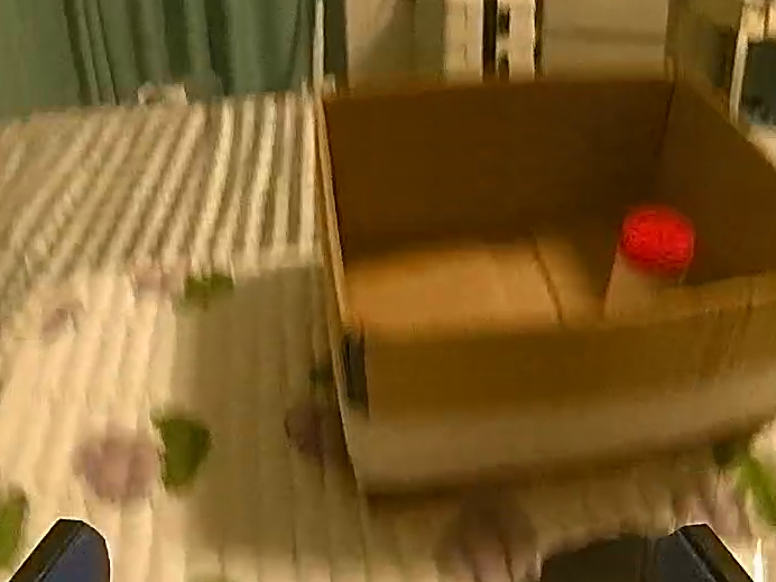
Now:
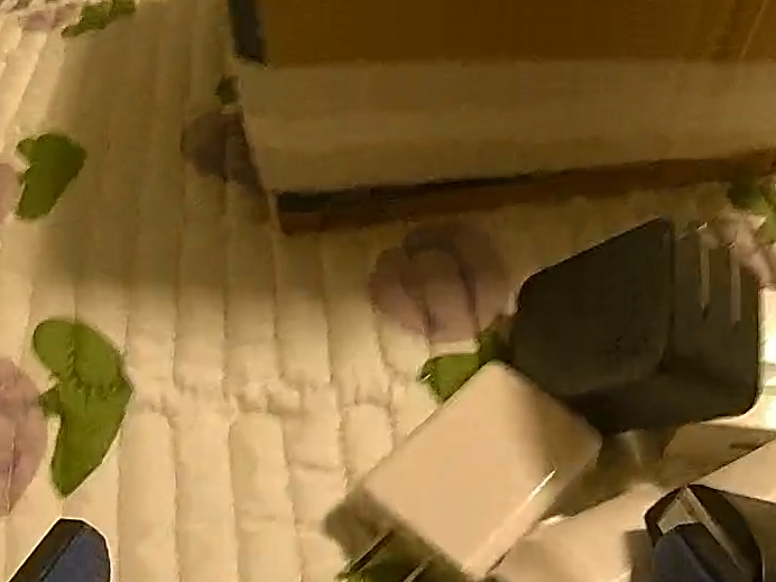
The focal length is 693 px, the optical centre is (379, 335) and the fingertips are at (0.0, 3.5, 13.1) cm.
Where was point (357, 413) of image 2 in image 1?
out of view
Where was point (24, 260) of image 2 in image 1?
[175, 528]
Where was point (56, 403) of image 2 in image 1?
out of view
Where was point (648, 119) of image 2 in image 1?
[646, 422]
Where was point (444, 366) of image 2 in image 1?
out of view
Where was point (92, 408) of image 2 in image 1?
out of view
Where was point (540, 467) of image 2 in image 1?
out of view
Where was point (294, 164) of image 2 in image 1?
[383, 479]
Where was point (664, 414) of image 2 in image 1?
out of view
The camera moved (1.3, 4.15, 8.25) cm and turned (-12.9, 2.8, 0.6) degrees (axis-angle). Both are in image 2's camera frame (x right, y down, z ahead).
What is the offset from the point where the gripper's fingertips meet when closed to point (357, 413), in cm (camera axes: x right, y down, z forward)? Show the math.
Match in image 1: out of view, so can't triangulate
Estimated depth: about 18.8 cm
Right of the camera = (x - centre x) * depth / focal length = (357 - 379) * 18.8 / 693 = -0.6 cm
Down from the camera = (y - centre y) * depth / focal length = (413 - 335) * 18.8 / 693 = 2.1 cm
Offset = (right, down, depth) - fingertips = (-0.6, 2.1, 18.8) - (0.0, 3.5, 13.1) = (-0.6, -1.4, 5.7) cm
Would closing now pinch that exact spot? no
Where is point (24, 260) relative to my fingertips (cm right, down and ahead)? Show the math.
Match in image 1: (175, 528)
Lens distortion: too large to triangulate
Estimated depth: about 19.5 cm
Right of the camera: about -11.1 cm
Down from the camera: about -2.3 cm
Offset = (right, down, depth) - fingertips = (-11.1, -2.3, 19.5) - (0.0, 3.5, 13.1) = (-11.1, -5.8, 6.4) cm
Would closing now pinch that exact spot? no
